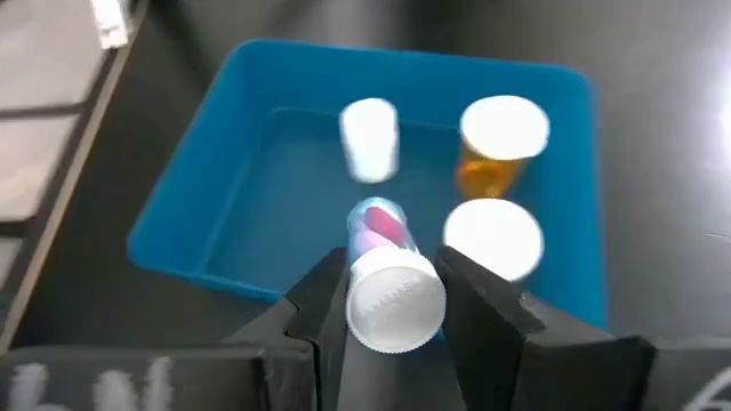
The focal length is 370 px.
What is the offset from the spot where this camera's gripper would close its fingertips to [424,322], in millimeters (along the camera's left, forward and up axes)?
(-4, -20, -10)

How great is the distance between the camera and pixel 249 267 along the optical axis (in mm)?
265

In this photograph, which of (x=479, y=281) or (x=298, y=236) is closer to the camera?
(x=479, y=281)

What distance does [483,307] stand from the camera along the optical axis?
72 millimetres

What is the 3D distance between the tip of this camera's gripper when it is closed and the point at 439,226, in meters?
0.166

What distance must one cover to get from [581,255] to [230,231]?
0.233m

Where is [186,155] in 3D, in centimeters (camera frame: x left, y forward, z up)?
(11.6, 24.2, 3.1)

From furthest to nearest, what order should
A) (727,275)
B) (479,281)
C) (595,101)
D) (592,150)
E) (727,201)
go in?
1. (595,101)
2. (727,201)
3. (727,275)
4. (592,150)
5. (479,281)

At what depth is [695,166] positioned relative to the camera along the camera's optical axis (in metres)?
0.276

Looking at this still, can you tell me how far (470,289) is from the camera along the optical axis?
0.256 ft

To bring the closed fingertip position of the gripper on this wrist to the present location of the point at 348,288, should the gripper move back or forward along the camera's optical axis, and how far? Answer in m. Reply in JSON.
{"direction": "back", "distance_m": 0.021}

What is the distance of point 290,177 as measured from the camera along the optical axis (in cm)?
29.8

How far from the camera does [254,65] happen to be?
291 mm

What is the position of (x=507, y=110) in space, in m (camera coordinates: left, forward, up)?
(-0.089, 0.228, 0.057)

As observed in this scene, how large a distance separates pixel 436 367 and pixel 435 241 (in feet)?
0.271

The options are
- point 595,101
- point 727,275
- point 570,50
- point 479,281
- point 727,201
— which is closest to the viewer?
point 479,281

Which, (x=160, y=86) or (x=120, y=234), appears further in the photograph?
(x=160, y=86)

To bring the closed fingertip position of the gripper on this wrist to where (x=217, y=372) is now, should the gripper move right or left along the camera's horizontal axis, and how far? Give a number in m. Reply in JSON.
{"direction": "left", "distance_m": 0.024}

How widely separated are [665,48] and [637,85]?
0.056 meters

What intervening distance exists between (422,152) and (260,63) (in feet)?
0.478

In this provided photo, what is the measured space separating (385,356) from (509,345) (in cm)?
18.4

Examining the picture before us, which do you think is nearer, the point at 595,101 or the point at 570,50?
the point at 595,101

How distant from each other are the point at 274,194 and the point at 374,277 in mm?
220

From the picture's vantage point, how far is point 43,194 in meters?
0.308

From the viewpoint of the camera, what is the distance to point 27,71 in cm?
38.6

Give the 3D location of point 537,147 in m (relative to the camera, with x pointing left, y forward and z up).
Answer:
(-0.103, 0.219, 0.033)

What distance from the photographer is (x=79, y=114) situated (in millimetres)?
350
